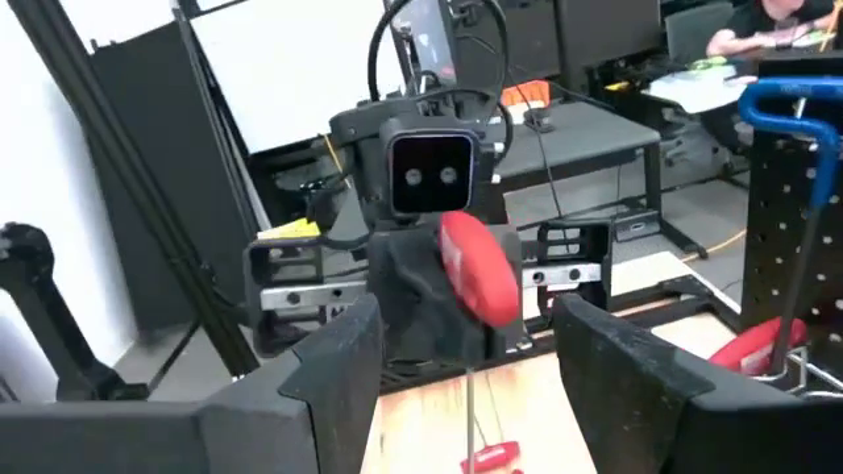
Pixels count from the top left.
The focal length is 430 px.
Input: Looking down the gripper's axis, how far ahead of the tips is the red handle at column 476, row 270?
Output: 2.0 centimeters
